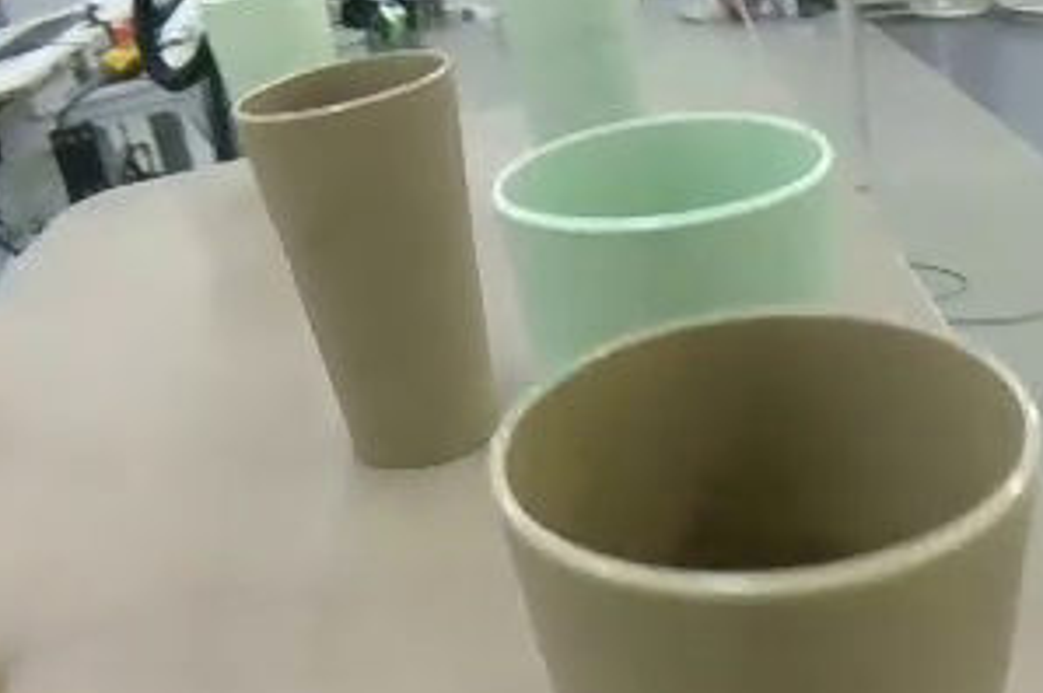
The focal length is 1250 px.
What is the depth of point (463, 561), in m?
0.46
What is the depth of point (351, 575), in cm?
46.6
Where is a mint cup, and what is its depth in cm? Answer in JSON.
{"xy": [747, 239], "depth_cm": 27.6}
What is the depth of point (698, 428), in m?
0.23
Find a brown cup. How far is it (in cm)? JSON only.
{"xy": [358, 141], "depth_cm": 43.5}
